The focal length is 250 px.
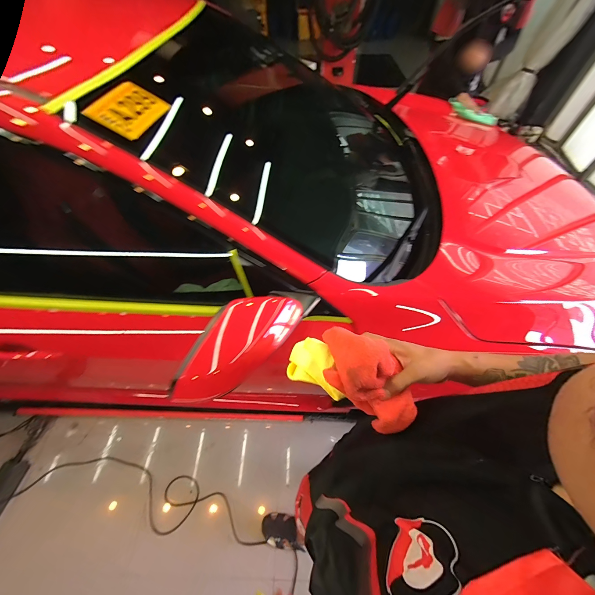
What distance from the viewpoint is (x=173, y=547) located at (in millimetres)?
1032

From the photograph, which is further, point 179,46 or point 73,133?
point 179,46

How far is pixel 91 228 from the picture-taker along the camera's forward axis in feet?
2.72

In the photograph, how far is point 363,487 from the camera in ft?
1.10

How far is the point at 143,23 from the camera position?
109.0cm

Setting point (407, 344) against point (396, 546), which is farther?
point (407, 344)

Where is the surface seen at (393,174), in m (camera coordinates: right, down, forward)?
(0.504, -0.644, 1.329)

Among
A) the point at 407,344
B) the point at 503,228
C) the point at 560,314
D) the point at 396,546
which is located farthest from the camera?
the point at 503,228

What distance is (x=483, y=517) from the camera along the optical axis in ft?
0.59

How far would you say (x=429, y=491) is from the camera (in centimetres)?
23.7

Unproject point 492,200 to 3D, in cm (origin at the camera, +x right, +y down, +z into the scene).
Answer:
(163.2, -81.5, 212.9)

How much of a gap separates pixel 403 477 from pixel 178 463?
1460 mm

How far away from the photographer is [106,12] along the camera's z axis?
1.05 m

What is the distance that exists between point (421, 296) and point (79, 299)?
0.86m

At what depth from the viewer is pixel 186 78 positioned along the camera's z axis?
42.34 inches

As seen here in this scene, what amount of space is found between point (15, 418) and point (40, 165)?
49.09 inches

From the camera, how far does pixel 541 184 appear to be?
5.225ft

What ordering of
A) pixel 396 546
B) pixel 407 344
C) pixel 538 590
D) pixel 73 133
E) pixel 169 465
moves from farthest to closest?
pixel 169 465 > pixel 73 133 > pixel 407 344 > pixel 396 546 > pixel 538 590

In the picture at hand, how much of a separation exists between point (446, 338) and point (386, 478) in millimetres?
453

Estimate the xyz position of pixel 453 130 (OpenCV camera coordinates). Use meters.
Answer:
(0.885, -0.949, 1.440)

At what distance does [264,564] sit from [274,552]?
0.05 meters

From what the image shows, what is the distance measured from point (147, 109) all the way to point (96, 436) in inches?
58.44
